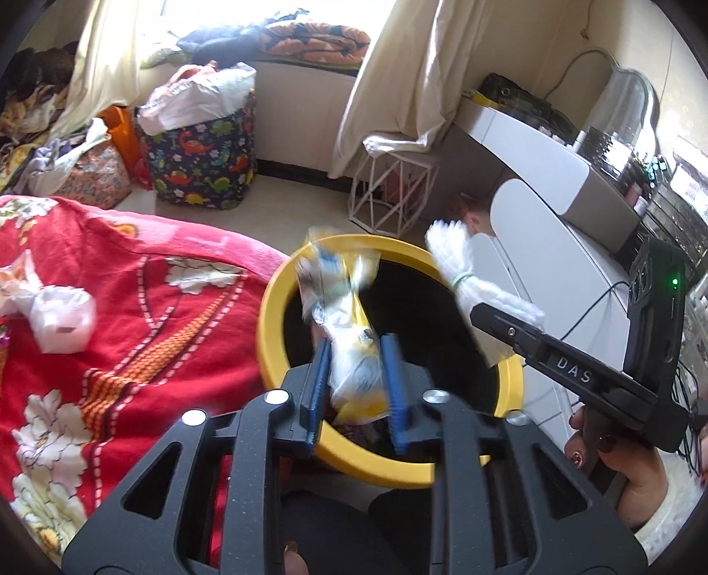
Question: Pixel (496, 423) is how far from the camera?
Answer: 0.07 m

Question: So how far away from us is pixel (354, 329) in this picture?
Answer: 0.12 m

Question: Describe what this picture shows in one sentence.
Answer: A gripper holds a crumpled plastic wrapper over a yellow-rimmed bin beside a bed with a red floral cover, while a hand at the right holds another gripper with a white plastic bundle.

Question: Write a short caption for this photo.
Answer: Grippers tidying plastic wrappers in a bedroom

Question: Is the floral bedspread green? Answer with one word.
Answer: No

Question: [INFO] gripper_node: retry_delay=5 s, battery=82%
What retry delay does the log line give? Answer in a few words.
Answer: 5 s

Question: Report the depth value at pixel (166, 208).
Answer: 1.01 m

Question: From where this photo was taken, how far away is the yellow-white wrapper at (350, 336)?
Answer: 0.12 m

